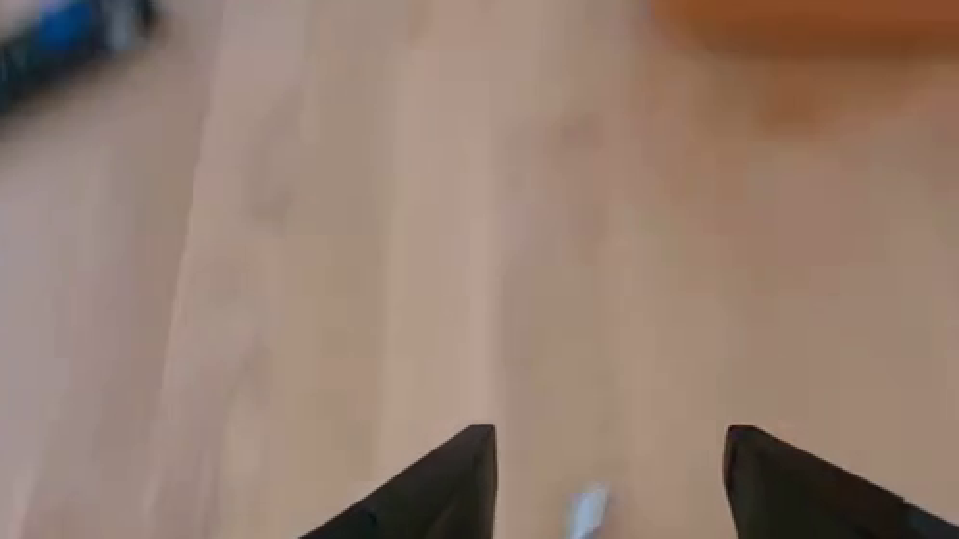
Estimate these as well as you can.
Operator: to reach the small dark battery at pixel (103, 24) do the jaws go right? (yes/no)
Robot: No
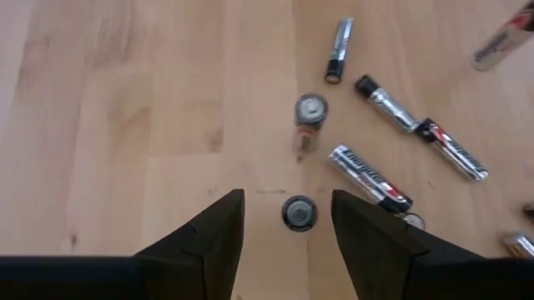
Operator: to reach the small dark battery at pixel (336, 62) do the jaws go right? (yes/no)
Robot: Yes
